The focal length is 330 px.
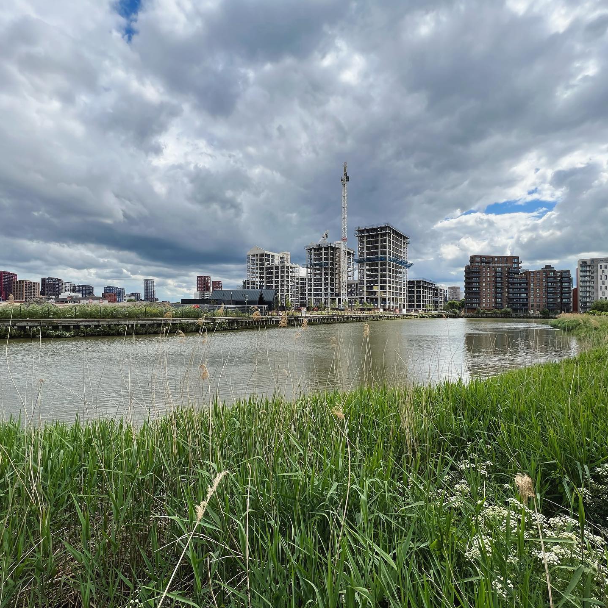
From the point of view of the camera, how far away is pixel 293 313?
39.2 metres

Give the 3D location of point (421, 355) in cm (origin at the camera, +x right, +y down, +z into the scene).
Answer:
(670, 300, 1864)

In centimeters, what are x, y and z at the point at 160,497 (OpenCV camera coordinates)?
(-121, 164, 276)

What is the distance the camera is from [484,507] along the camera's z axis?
7.95ft

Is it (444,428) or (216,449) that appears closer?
(216,449)

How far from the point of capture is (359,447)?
3.52 meters

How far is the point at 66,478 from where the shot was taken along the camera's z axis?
108 inches

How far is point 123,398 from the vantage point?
935cm

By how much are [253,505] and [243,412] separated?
2318mm

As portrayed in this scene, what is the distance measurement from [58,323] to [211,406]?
31.7 metres

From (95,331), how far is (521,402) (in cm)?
3356

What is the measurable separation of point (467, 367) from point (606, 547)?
13.5m

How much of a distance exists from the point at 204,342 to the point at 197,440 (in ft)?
6.56

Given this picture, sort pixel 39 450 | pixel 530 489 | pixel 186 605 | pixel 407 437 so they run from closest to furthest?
pixel 530 489
pixel 186 605
pixel 39 450
pixel 407 437

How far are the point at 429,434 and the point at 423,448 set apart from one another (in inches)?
8.2

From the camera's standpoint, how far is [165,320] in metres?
33.2

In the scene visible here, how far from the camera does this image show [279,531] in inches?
79.5

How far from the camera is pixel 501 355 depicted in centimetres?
1851

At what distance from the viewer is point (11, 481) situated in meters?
2.78

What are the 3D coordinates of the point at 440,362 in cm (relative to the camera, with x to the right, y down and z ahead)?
(667, 290, 1595)

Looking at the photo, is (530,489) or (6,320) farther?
(6,320)

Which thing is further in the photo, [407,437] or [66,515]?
[407,437]

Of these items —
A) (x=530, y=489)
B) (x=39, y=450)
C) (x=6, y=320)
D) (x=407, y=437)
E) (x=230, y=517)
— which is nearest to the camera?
(x=530, y=489)
